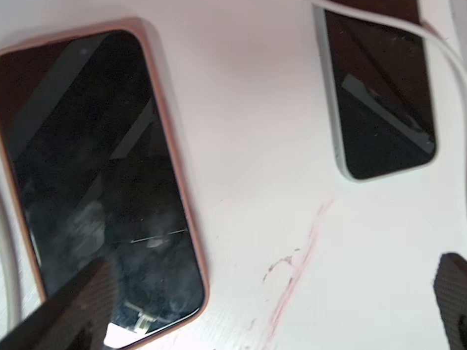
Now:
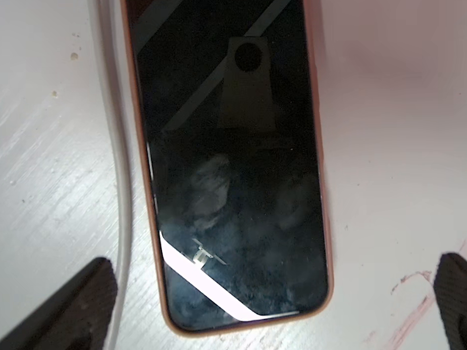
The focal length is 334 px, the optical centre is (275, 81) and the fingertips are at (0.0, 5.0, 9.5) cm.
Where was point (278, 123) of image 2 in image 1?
[140, 165]
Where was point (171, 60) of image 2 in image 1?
[41, 133]
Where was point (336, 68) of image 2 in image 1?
[188, 113]
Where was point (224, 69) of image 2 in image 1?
[88, 131]
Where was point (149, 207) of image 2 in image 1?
[32, 263]
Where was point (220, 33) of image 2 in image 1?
[81, 103]
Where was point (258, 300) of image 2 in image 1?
[145, 318]
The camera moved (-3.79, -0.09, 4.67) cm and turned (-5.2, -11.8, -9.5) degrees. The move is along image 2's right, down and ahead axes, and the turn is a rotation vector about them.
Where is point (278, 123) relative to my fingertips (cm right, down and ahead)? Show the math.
Same point in image 1: (140, 165)
Lens distortion: small
With the camera's turn undone = (140, 165) rotated by (5.2, 11.8, 9.5) degrees = (208, 113)
Shift in x = 208 - 278 = -70 px
Pixels from centre = 208 - 275 = -67 px
Depth = (focal length * move right - pixels from centre * move ahead) / shift = (334 * (-3.79) - (-67) * 4.67) / (-70) = (-1265.86 - (-312.89)) / (-70) = -952.97 / (-70) = 13.6 cm
Right of the camera = (x - centre x) * depth / focal length = (278 - 275) * 13.6 / 334 = 0.1 cm
Down from the camera = (y - centre y) * depth / focal length = (123 - 81) * 13.6 / 334 = 1.7 cm
From the fingertips = (right, down, depth) - fingertips = (0.1, 1.7, 13.6) - (0.0, 5.0, 9.5) = (0.1, -3.3, 4.1) cm
Between the fingers? no
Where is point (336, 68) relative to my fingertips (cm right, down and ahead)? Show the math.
Same point in image 1: (188, 113)
Lens distortion: small
With the camera's turn undone = (188, 113) rotated by (5.2, 11.8, 9.5) degrees = (257, 73)
Shift in x = 257 - 336 = -79 px
Pixels from centre = 257 - 275 = -18 px
Depth = (focal length * move right - pixels from centre * move ahead) / shift = (334 * (-3.79) - (-18) * 4.67) / (-79) = (-1265.86 - (-84.06)) / (-79) = -1181.8 / (-79) = 15.0 cm
Right of the camera = (x - centre x) * depth / focal length = (336 - 275) * 15.0 / 334 = 2.7 cm
Down from the camera = (y - centre y) * depth / focal length = (68 - 81) * 15.0 / 334 = -0.6 cm
From the fingertips = (right, down, depth) - fingertips = (2.7, -0.6, 15.0) - (0.0, 5.0, 9.5) = (2.7, -5.6, 5.5) cm
Between the fingers? no
